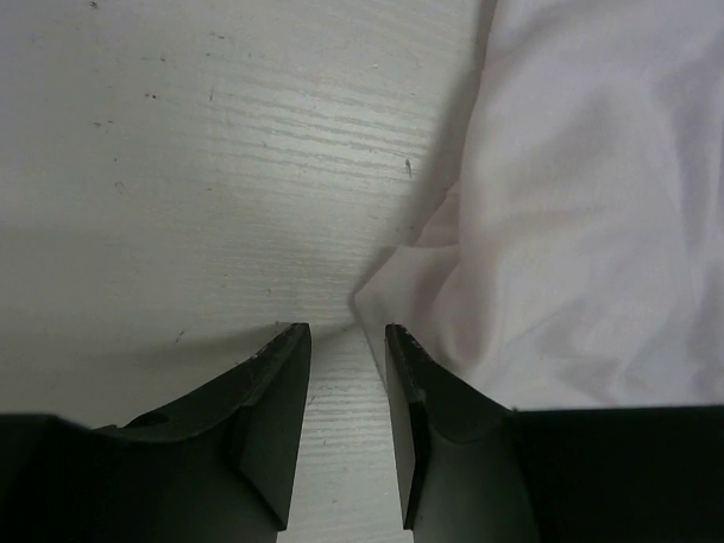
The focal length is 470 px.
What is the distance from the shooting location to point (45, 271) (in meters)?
0.12

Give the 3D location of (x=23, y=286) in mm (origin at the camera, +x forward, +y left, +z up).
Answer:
(119, 89, -4)

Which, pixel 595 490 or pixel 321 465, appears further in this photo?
pixel 321 465

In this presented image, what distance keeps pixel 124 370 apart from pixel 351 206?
3.35 inches

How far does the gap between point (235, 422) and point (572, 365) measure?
175mm

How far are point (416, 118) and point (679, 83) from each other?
126mm

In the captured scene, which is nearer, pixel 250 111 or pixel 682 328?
pixel 250 111

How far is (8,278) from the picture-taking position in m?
0.12

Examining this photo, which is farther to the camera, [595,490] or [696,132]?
[696,132]

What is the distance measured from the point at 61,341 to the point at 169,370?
29 mm

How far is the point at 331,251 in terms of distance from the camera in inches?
6.03

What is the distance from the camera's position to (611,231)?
193mm

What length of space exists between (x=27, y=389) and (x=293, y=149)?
0.10 meters

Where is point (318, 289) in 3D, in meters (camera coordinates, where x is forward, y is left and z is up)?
(0.153, 0.014, -0.006)

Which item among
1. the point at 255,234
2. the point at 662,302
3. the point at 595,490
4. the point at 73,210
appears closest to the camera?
the point at 595,490

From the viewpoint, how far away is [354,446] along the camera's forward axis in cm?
16.7

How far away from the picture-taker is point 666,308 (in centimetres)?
22.5

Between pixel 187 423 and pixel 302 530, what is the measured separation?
115 mm

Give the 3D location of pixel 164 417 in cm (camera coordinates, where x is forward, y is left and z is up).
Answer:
(7.5, 3.2, -2.4)

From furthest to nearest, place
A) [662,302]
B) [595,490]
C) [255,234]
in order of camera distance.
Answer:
[662,302] > [255,234] > [595,490]

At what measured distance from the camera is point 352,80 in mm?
148

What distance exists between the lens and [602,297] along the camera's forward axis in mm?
196

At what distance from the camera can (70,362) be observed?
0.13m
